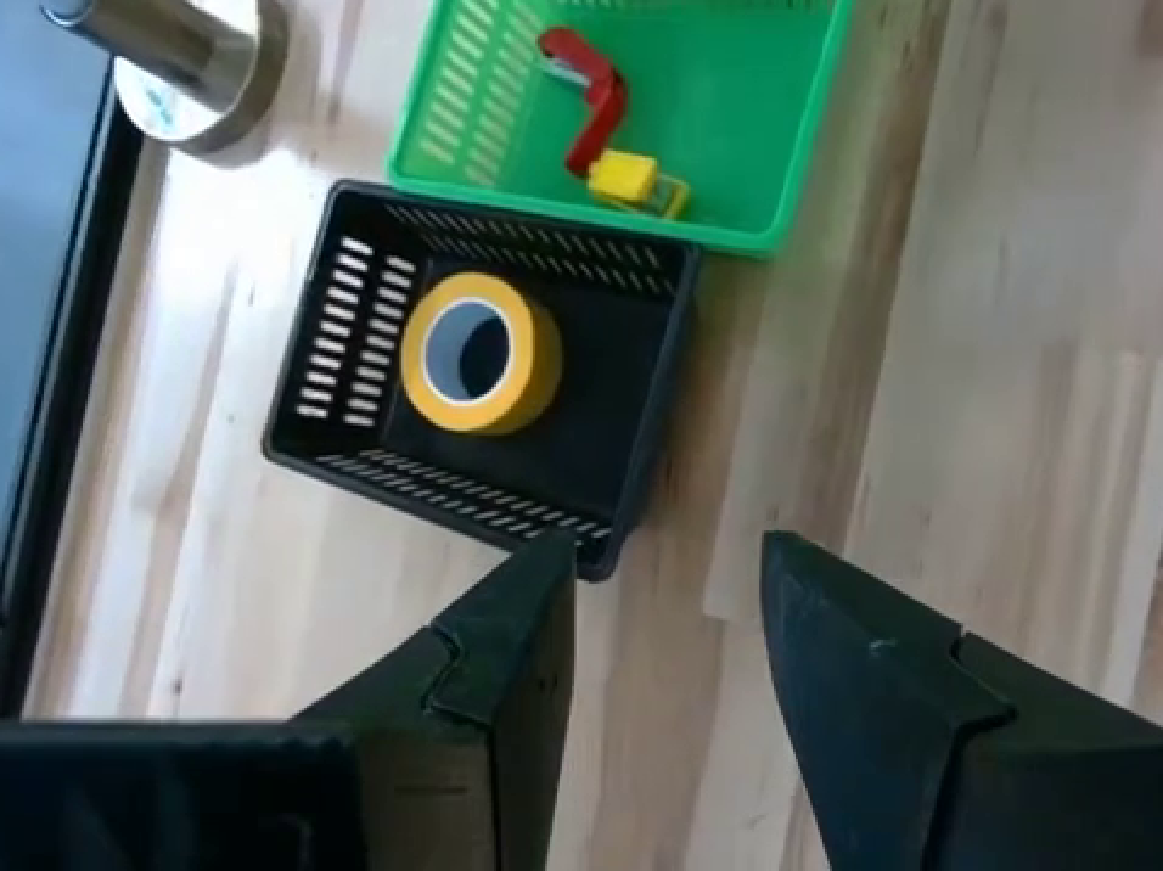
(1) is the yellow tape at (473, 300) thinner than 140 millimetres across
Format: JSON
Solution: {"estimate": true}
(2) So how far is the black basket at (548, 478) from the yellow tape at (473, 300)? Answer in millimeters. Format: JSON
Solution: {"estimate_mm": 75}
